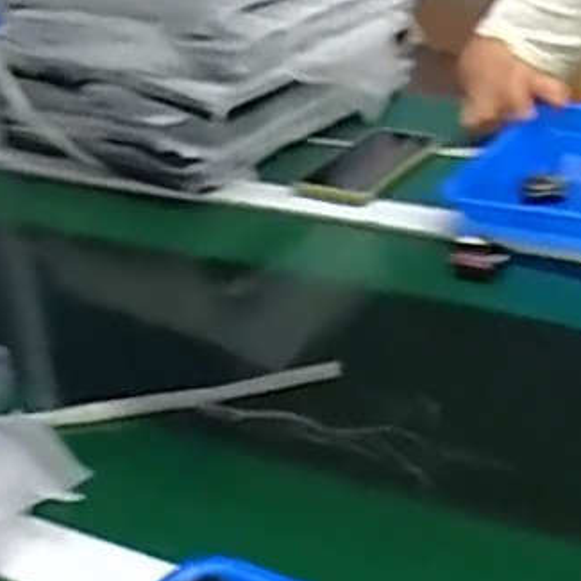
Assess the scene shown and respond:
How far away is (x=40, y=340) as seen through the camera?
1.153 m

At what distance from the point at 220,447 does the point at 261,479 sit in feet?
0.145

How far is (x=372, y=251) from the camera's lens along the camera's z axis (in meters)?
0.994

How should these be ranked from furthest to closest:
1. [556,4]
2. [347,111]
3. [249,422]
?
[556,4]
[347,111]
[249,422]

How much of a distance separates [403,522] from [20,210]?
0.616m

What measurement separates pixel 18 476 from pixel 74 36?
0.522 metres

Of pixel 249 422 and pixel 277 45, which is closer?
pixel 249 422

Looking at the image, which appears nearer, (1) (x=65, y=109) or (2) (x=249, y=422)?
(2) (x=249, y=422)

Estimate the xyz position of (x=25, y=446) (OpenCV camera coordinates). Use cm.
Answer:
(-14.2, 8.4, 54.8)

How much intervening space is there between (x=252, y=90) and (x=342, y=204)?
0.127m

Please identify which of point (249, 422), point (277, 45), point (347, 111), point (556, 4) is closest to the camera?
point (249, 422)

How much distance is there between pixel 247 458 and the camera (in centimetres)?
58.6

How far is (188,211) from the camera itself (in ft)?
3.226

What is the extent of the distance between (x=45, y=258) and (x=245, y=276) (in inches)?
9.45

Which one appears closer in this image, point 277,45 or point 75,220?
point 277,45

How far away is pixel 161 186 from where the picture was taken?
912 mm

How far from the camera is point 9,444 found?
525 millimetres

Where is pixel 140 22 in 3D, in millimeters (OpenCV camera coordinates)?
(-133, -239, 899)

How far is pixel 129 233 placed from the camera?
1.026m

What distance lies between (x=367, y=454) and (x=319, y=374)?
0.095 meters

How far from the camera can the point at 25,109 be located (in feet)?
3.225

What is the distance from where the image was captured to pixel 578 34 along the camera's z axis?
1.105m

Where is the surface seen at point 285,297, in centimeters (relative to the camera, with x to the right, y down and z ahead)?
(-0.5, 0.7, 104.0)
